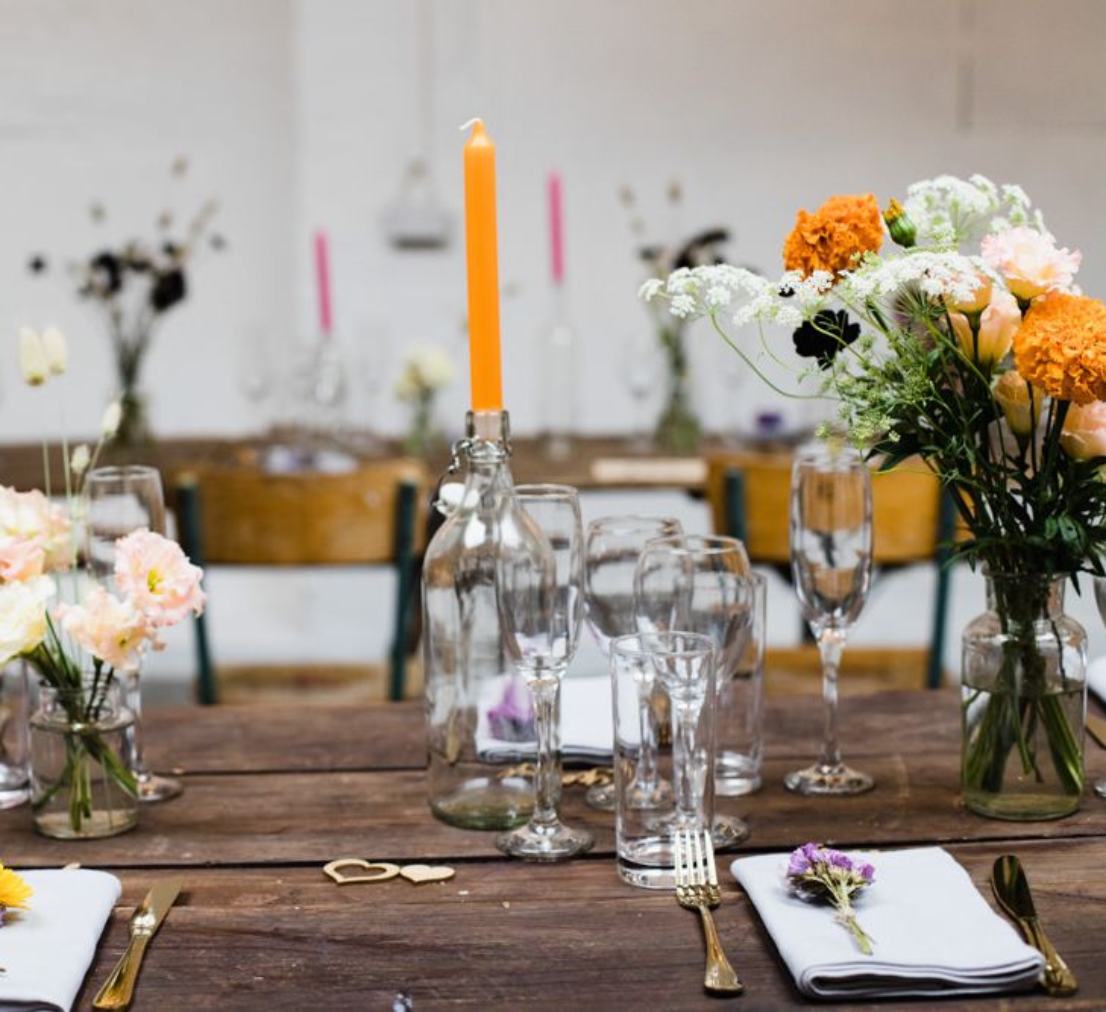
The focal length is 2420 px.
- Would the wine glass at column 542, row 644 make it through a 0.3 ft-wide passage? Write 1 for yes and 0 for no.
- 1
- Which of these two is the bigger thing: the clear glass bottle at column 468, row 642, the orange taper candle at column 483, row 269?
- The clear glass bottle
- Report the depth value at the folded napkin at column 900, row 929. In feet, please.
- About 5.0 ft
